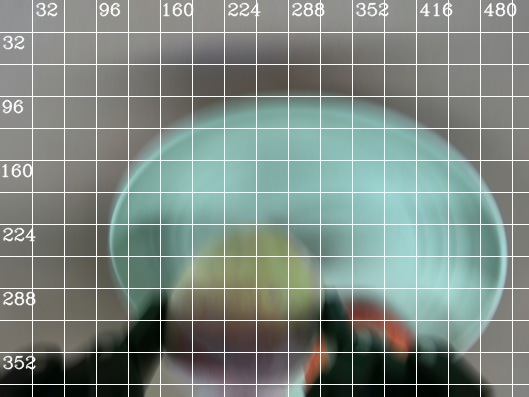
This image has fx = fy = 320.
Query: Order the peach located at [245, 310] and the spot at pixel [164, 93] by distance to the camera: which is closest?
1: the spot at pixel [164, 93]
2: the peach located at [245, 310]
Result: 2
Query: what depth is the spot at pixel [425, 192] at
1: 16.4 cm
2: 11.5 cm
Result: 1
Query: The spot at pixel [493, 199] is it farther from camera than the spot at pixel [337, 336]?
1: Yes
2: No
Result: 1
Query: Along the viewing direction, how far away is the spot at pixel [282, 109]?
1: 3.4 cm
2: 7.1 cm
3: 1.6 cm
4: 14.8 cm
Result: 4
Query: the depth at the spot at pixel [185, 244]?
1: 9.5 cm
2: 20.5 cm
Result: 2
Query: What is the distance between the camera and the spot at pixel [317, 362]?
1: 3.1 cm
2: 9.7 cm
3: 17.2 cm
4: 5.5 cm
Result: 3
